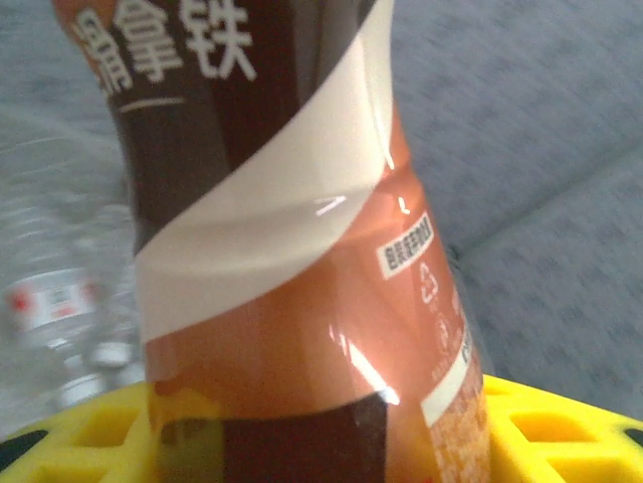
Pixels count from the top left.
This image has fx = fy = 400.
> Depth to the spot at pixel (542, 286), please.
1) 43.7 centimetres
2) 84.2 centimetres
2) 84.2 centimetres
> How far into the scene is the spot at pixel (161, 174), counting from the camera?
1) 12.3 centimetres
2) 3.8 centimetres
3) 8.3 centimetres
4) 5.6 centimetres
4) 5.6 centimetres
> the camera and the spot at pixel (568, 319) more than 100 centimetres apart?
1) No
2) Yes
1) No
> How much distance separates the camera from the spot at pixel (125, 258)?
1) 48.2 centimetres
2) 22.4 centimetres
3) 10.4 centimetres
1) 48.2 centimetres
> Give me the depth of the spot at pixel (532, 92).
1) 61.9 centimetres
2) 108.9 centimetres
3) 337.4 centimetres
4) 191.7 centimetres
1) 61.9 centimetres
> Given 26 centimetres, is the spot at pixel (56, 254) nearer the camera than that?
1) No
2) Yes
1) No
